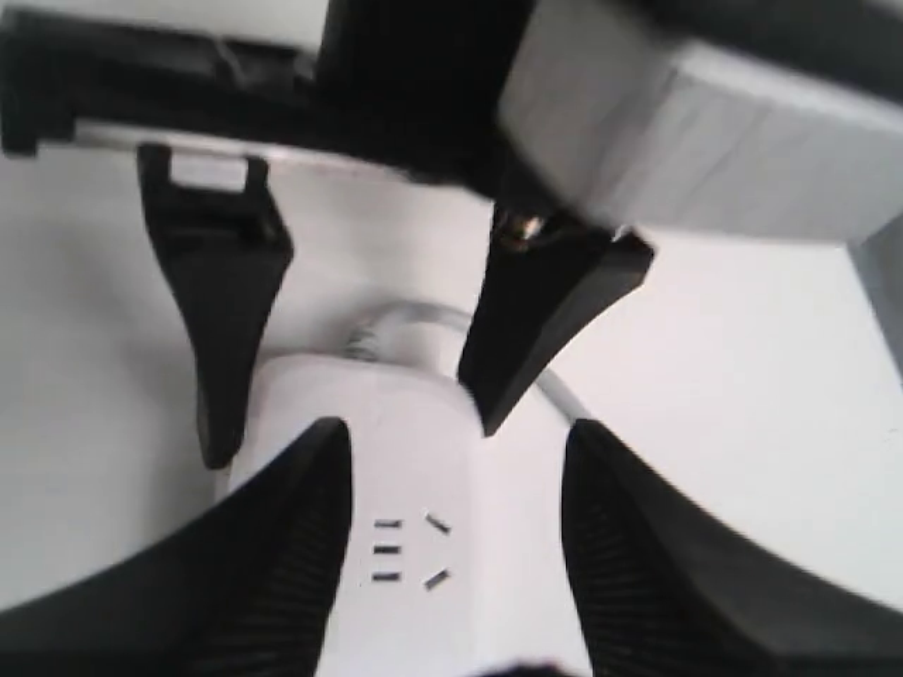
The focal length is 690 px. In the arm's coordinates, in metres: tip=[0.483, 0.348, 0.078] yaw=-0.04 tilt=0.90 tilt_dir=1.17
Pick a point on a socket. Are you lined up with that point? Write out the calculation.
Socket: pixel (409, 549)
Where the gripper would land if lowered vertically: (308, 563)
Error right in the picture ≈ 0.020 m
Error up in the picture ≈ 0.002 m
Picture right, in the arm's axes = (cos(yaw), sin(yaw)) = (cos(-0.04), sin(-0.04)) = (0.999, -0.040)
Picture up, in the arm's axes = (-sin(yaw), cos(yaw)) = (0.040, 0.999)
Move = error right × picture right + error up × picture up = 0.020 × (0.999, -0.040) + 0.002 × (0.040, 0.999) = (0.020, 0.001) m
New position = tip + move = (0.483, 0.348) + (0.020, 0.001) = (0.503, 0.349) m
Length of the move = √(0.020² + 0.001²) = 0.02002 m
Lined up (within 0.02 m)? 0.02002 ≥ 0.02, so no
